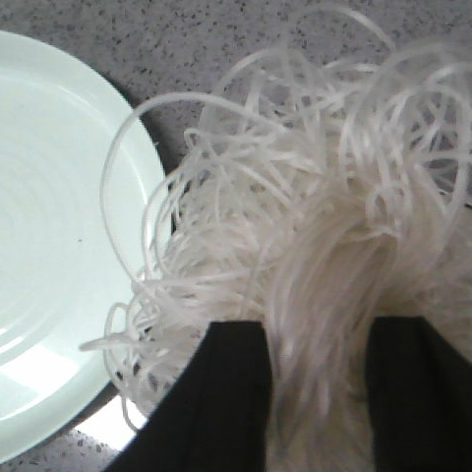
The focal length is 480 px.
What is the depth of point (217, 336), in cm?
10.7
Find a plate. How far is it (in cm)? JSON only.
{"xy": [59, 113], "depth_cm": 22.0}
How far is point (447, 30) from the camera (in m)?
0.263
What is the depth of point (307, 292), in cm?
12.1
